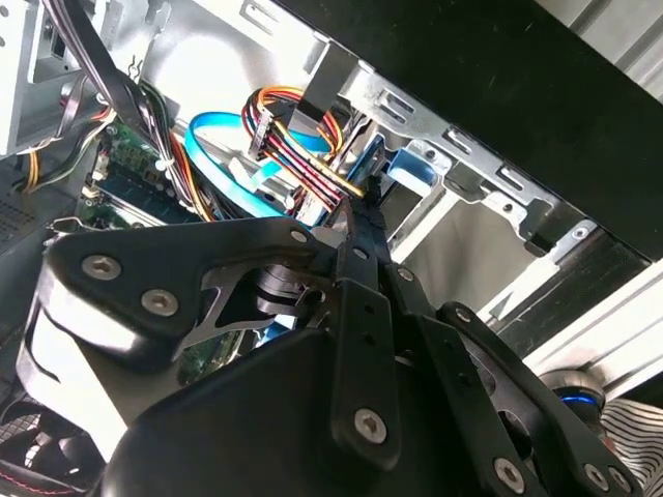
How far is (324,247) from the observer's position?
0.117 m

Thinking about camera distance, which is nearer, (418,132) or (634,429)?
(418,132)

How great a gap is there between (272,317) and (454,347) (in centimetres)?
4.7

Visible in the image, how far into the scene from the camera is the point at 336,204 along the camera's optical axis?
16.0 cm

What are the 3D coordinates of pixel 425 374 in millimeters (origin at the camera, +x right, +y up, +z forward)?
(21, -28, 88)

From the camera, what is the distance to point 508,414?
102mm

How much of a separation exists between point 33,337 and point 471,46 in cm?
12.3

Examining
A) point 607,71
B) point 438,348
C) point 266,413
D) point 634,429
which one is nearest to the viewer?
point 266,413

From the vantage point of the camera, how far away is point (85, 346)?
0.221 ft

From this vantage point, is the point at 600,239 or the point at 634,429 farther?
the point at 634,429

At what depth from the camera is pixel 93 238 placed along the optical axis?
0.250 feet

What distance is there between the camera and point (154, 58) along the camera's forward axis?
0.966 feet

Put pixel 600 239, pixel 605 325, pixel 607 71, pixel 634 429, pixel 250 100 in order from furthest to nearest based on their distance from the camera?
pixel 634 429, pixel 605 325, pixel 250 100, pixel 600 239, pixel 607 71

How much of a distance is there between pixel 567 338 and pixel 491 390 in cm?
34.2

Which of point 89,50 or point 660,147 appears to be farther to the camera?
point 89,50

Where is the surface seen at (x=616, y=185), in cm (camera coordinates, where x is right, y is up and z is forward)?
(9.0, 1.9, 12.7)

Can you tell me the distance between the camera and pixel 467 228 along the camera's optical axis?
26.7cm

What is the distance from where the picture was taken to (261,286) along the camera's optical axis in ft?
0.353

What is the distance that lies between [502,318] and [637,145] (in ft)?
0.255

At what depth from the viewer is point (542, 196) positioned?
0.137 meters

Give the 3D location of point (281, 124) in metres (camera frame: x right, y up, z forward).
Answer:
(-0.019, 0.047, 0.159)

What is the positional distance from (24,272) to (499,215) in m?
0.363

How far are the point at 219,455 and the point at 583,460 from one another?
7.2 cm
